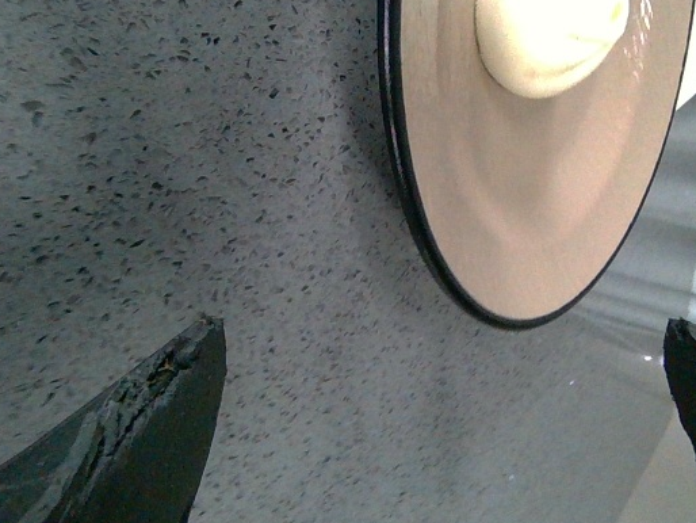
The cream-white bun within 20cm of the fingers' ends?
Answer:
yes
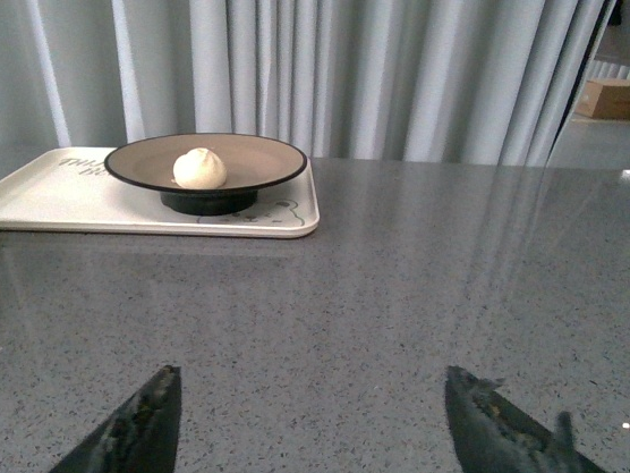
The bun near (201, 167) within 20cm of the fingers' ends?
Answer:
no
